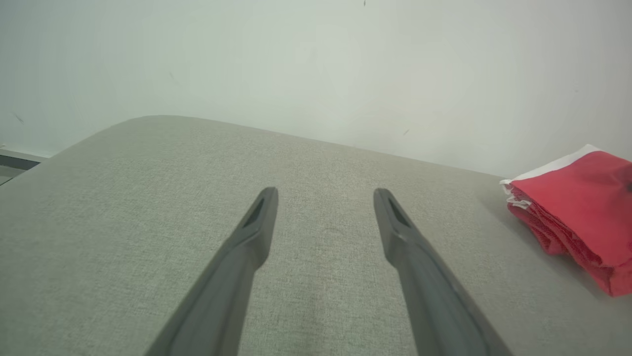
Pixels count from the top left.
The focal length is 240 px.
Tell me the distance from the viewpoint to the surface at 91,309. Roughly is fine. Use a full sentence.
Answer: The range from the camera to the surface at 91,309 is 153 mm.
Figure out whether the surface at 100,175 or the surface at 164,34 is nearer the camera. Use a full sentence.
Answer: Of the surface at 164,34 and the surface at 100,175, the lower depth value goes to the surface at 100,175.
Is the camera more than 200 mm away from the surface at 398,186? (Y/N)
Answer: Y.
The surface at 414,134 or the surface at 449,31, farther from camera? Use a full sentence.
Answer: Depth comparison of the surface at 414,134 and the surface at 449,31: the farther is the surface at 414,134.
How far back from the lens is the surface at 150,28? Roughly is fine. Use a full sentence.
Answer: The surface at 150,28 has a depth from the camera of 497 mm.
